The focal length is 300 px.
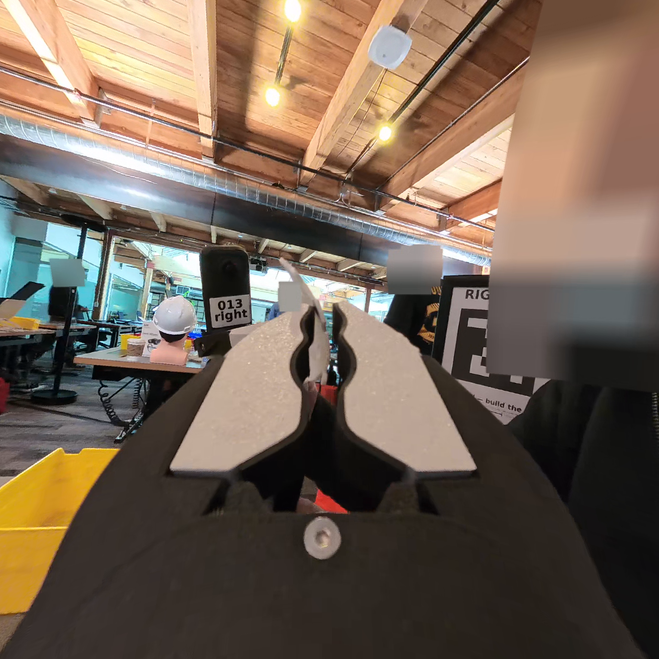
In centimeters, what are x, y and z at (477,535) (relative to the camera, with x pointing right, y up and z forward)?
(2.4, -3.4, 5.0)

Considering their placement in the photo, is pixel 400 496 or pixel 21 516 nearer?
pixel 400 496

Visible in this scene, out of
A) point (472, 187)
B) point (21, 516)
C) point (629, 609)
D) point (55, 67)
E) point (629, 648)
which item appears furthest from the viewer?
point (472, 187)

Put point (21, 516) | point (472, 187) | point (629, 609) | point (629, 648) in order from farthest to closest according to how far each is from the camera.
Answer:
point (472, 187) > point (21, 516) > point (629, 609) > point (629, 648)

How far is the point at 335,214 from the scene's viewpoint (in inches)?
161.74

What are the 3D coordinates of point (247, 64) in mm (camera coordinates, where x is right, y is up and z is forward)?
(-763, 2456, 2783)

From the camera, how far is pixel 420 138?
11.400ft

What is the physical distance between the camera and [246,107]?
10.916 ft

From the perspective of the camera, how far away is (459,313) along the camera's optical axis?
25.77 inches

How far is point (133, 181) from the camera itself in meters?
3.777

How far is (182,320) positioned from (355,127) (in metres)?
3.063

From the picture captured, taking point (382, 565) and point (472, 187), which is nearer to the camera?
point (382, 565)

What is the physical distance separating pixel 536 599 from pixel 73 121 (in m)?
5.112

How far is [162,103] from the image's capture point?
3.439m

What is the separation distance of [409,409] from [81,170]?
5.051 m

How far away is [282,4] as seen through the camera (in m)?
2.239

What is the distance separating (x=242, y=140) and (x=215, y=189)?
0.835 meters

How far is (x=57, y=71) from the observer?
8.773 feet

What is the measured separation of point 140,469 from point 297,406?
36 mm

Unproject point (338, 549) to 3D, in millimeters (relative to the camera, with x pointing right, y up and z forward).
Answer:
(1, -35, 48)

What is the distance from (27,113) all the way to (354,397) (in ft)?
15.508

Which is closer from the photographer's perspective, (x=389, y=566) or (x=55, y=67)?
(x=389, y=566)

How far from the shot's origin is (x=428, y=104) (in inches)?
117.78
